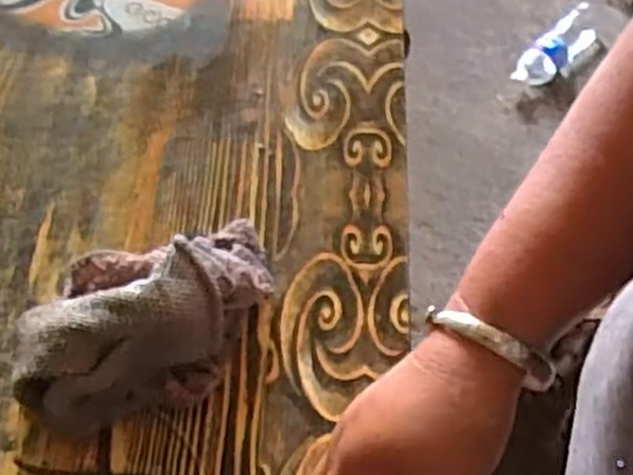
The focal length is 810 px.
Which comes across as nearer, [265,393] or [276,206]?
[265,393]

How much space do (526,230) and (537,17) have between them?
140.4cm

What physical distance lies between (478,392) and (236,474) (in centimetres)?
14.2

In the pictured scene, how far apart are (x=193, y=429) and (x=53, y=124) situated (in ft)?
0.746

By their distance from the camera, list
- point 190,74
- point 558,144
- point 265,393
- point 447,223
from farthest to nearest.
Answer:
point 447,223, point 190,74, point 265,393, point 558,144

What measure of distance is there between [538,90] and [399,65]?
1024mm

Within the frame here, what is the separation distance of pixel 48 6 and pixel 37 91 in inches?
3.17

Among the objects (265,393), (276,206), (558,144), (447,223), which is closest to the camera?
(558,144)

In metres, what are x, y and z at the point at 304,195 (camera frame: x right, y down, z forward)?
(-0.007, -0.025, 0.487)

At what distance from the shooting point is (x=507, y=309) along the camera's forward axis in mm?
323

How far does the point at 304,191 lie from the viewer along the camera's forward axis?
0.488 meters

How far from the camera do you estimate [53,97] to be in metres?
0.531

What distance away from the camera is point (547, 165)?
0.332 metres

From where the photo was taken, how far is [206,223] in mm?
480

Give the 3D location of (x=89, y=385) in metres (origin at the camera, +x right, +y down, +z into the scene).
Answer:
(-0.109, 0.071, 0.387)

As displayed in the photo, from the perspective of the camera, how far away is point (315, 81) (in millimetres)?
533

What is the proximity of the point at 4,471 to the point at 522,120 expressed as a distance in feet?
4.102

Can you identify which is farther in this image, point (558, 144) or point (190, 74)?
point (190, 74)

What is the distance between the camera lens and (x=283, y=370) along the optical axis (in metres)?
0.430

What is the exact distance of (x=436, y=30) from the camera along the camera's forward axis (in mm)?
1578

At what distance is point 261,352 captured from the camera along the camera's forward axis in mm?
436

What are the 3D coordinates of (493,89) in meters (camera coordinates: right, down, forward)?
(0.324, -0.271, 1.504)
